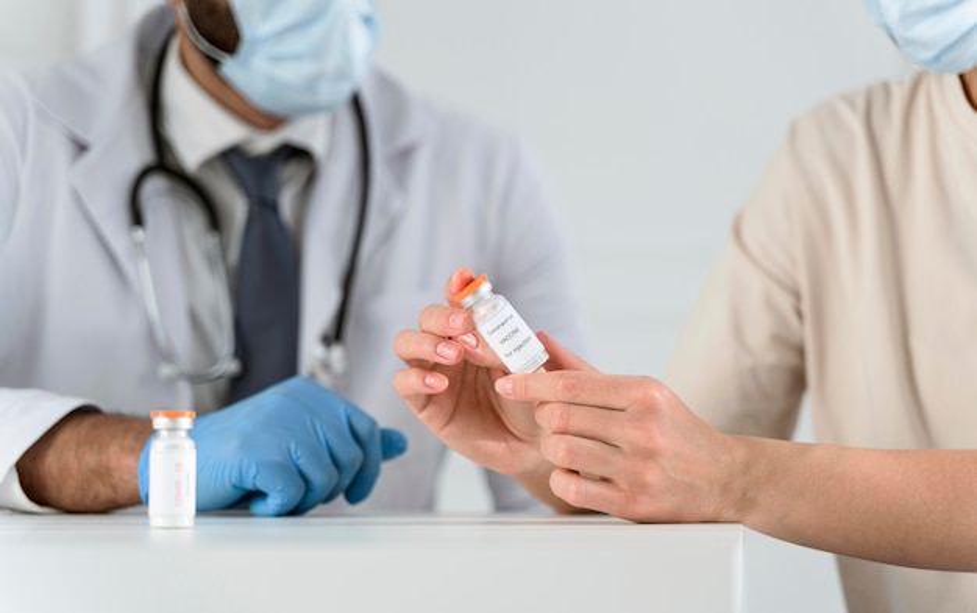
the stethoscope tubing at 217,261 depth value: 145 centimetres.
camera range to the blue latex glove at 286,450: 117 centimetres.
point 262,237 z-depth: 145 centimetres.
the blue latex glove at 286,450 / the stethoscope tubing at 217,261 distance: 31 centimetres.
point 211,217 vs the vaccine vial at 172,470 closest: The vaccine vial at 172,470.
